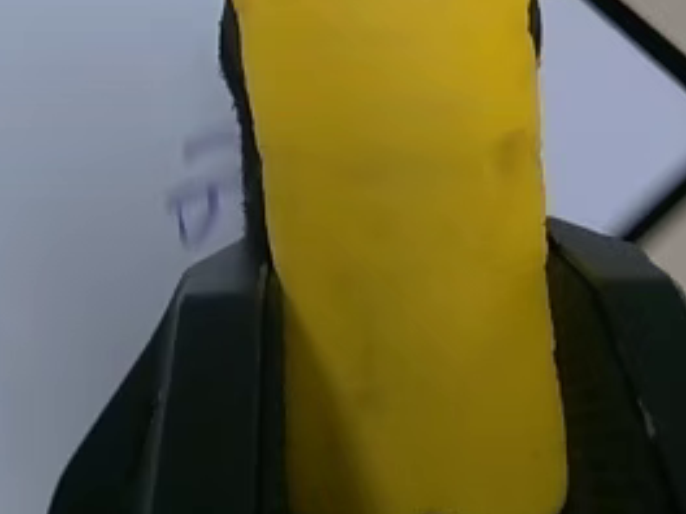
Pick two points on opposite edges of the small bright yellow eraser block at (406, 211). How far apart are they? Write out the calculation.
Actual span ~ 2.3 cm
Edge pixels: (265, 219), (543, 204)
Span in pixels = sqrt((543 - 265)**2 + (219 - 204)**2) = 278 px
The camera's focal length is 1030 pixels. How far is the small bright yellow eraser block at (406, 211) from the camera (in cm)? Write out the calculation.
Distance = focal length * actual span / span in pixels = 1030 * 2.3 / 278 = 8.5 cm
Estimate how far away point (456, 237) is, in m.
0.08
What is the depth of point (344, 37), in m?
0.09
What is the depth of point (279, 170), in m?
0.09
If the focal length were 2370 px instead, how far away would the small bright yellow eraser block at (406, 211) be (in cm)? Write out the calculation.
Distance = focal length * actual span / span in pixels = 2370 * 2.3 / 278 = 19.6 cm
